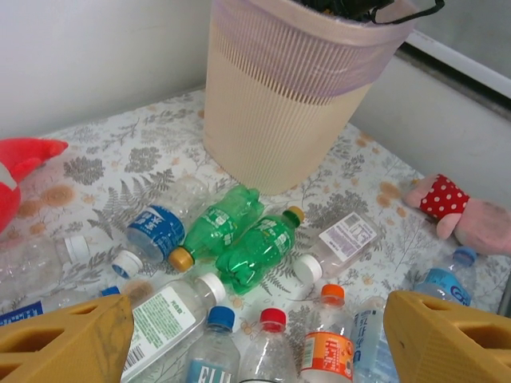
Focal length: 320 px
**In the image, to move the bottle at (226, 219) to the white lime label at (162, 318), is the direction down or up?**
down

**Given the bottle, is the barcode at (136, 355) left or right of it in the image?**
left

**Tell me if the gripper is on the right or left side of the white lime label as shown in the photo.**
right

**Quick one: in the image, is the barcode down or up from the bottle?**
down

